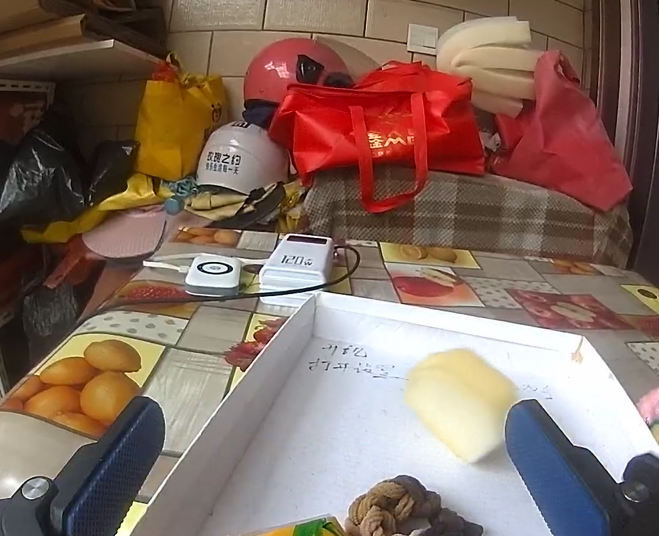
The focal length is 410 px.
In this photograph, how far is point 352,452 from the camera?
22.5 cm

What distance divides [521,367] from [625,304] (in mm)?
352

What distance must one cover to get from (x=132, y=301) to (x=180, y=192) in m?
0.527

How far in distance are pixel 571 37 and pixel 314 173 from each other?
962 mm

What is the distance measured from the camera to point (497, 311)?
1.499 feet

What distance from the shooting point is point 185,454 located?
0.525 feet

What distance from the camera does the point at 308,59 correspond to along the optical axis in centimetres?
80.8

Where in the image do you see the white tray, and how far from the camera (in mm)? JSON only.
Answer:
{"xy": [240, 389], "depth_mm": 219}

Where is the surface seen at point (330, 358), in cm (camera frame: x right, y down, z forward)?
(0.1, 7.3, 32.6)

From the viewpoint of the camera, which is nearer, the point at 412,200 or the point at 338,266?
the point at 338,266

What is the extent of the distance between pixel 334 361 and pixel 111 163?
0.758 m

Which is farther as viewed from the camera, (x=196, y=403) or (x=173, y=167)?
(x=173, y=167)

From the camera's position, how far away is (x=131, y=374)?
272 mm

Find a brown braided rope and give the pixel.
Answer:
(407,530)

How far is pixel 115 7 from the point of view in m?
0.736

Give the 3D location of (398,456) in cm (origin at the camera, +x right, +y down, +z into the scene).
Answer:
(4.1, 11.1, 22.4)

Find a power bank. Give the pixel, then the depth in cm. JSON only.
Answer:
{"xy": [300, 266], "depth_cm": 42.9}

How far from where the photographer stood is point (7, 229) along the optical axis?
2.588 feet

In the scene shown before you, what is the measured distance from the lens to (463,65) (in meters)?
0.789

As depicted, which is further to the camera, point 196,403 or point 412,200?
point 412,200
